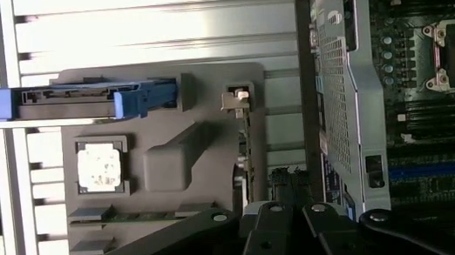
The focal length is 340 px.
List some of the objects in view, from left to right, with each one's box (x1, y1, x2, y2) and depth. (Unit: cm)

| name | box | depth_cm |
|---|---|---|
| gray foam tray | [56, 63, 268, 249] | 37.0 |
| CPU processor | [76, 136, 130, 195] | 35.4 |

